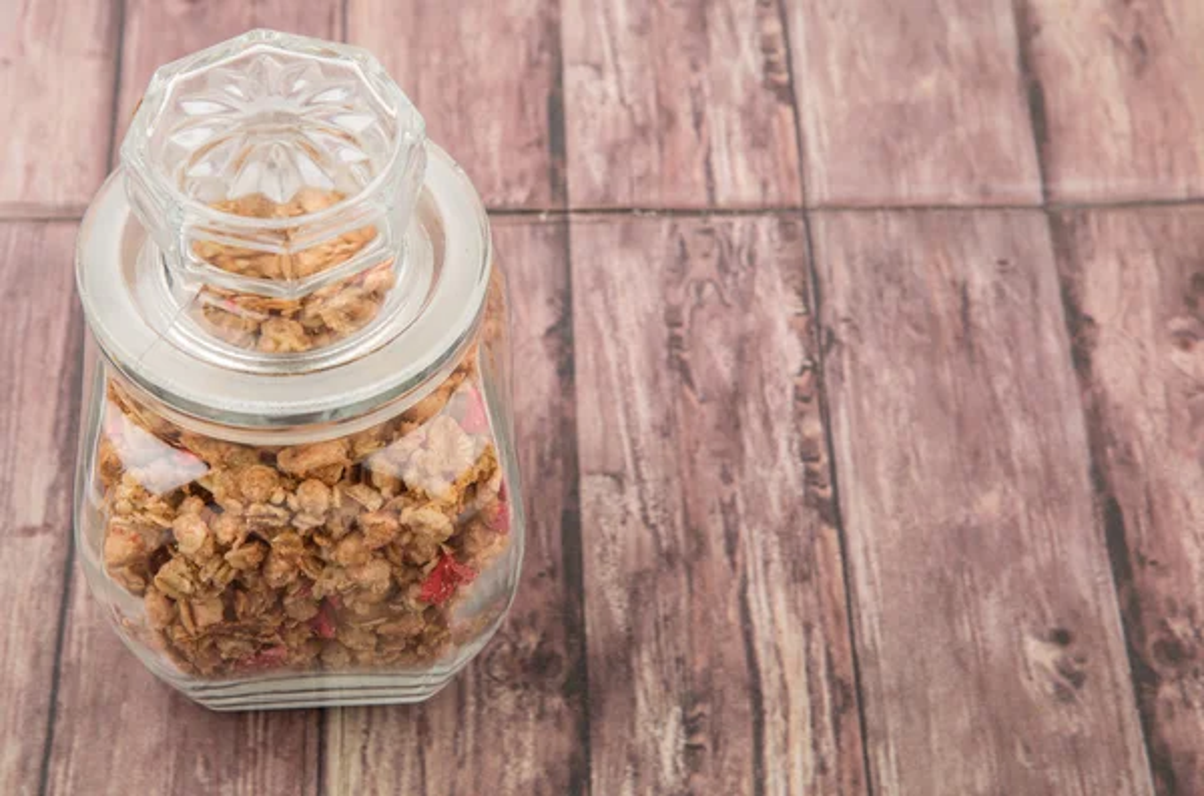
**Jaw opening for the glass jar lid near (281, 239)? Tell me briefly.**
Somewhere near 8.0 cm.

**From end to end, how long is the jar body near (306, 538)? Answer in a sentence.**
I'd put the jar body near (306, 538) at 9.1 cm.

**Is the faceted glass lid knob near (273, 163) more than 10 cm in width? Write 1 for yes and 0 for no.**
0

**Find the real distance, not the image one, between the glass jar lid near (281, 239) and the jar body near (306, 538). Tell me briefly.**
Estimated: 6.7 cm.

